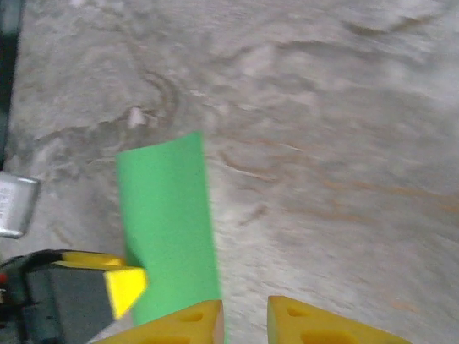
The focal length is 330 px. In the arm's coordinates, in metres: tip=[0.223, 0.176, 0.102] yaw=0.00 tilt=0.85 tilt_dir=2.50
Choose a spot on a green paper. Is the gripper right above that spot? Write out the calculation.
Green paper: at (162, 179)
Spot straight below the gripper: (367, 264)
Gap right in the image: about -0.156 m
Gap up in the image: about 0.049 m
Image right, in the arm's axes = (cos(yaw), sin(yaw)) = (cos(0.00), sin(0.00)) = (1.000, 0.000)
Image up, in the arm's axes = (-sin(yaw), cos(yaw)) = (0.000, 1.000)
Move = gap right * image right + gap up * image up = -0.156 * (1.000, 0.000) + 0.049 * (0.000, 1.000) = (-0.156, 0.049) m
New position = tip + move = (0.223, 0.176) + (-0.156, 0.049) = (0.067, 0.225) m
Distance to move = sqrt((-0.156)^2 + 0.049^2) = 0.164 m
Lined up (within 0.02 m)? 0.164 >= 0.02, so no
